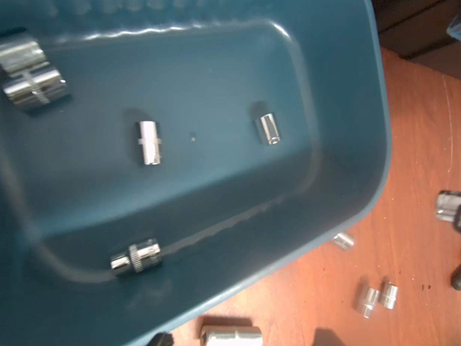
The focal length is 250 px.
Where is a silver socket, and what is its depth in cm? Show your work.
Location: (220, 338)
Opposite edges: (200, 338), (262, 338)
Apparent span = 262 − 200 = 62 px
Real span ≈ 5.0 cm
Distance = focal length × real span ÷ apparent span = 250 × 5.0 ÷ 62 = 20.2 cm
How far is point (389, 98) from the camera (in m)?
0.273
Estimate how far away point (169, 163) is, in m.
0.174
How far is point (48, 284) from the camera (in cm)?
14.0
